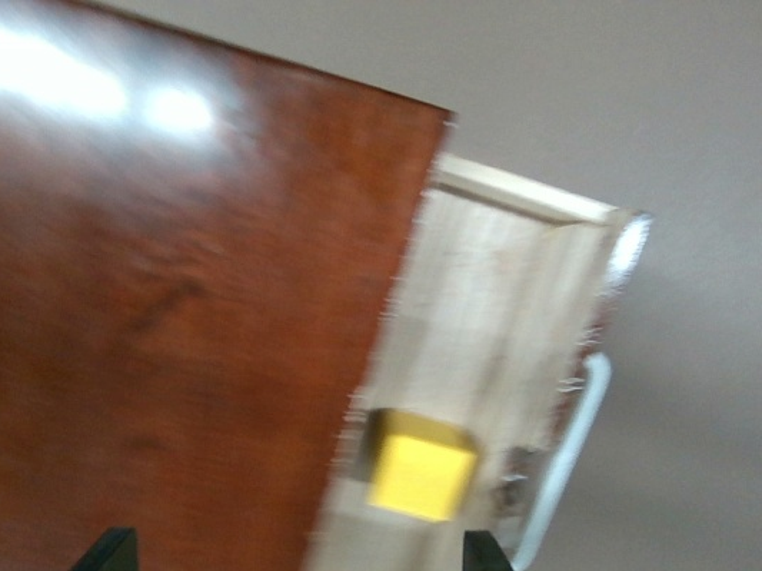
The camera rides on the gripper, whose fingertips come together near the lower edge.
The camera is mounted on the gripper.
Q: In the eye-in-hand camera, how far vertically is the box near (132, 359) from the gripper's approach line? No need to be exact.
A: up 46 millimeters
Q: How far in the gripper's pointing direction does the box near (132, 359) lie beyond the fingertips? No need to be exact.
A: 131 millimeters
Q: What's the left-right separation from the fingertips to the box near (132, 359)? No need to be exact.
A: left 96 millimeters
